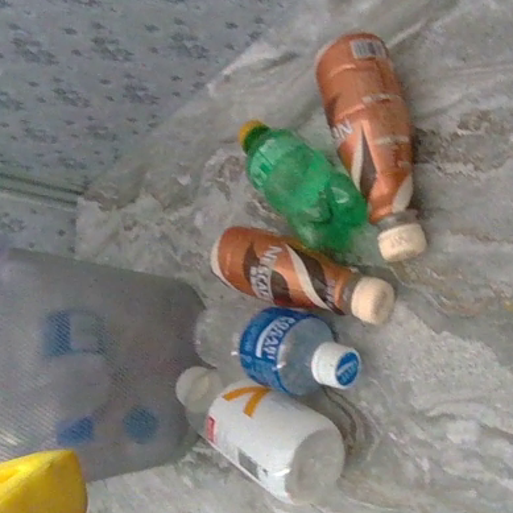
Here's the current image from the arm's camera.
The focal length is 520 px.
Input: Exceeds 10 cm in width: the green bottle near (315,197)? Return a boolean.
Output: false
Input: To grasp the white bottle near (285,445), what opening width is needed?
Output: 6.4 cm
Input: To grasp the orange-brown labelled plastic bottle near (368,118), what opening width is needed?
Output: 5.1 cm
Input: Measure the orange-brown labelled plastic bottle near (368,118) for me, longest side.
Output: 16.6 cm
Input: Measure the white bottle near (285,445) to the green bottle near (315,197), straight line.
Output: 17.8 cm
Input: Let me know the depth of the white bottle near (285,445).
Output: 35.6 cm
